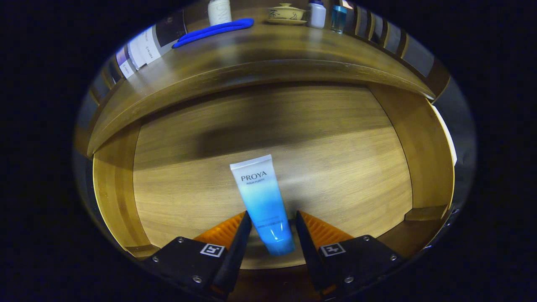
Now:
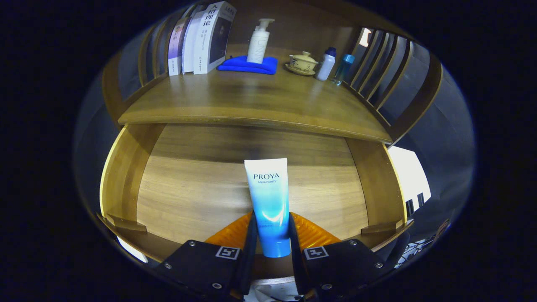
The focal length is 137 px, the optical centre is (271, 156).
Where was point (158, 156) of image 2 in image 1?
[140, 170]
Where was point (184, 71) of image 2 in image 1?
[138, 67]
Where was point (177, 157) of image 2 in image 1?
[157, 164]
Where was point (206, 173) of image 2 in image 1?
[192, 177]
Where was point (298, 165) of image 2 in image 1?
[319, 136]
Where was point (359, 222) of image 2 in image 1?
[403, 207]
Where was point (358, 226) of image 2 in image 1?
[401, 212]
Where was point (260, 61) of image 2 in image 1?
[227, 22]
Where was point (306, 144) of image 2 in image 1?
[324, 105]
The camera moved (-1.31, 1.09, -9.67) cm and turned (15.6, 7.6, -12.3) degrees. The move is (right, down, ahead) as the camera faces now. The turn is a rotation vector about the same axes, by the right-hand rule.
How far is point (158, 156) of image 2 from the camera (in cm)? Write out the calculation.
In image 1: (140, 170)
Lens distortion: too large to triangulate
Depth by eye ≈ 21.7 cm
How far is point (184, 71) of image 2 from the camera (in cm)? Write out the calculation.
In image 1: (138, 67)
Lens distortion: too large to triangulate
Depth by eye ≈ 21.6 cm
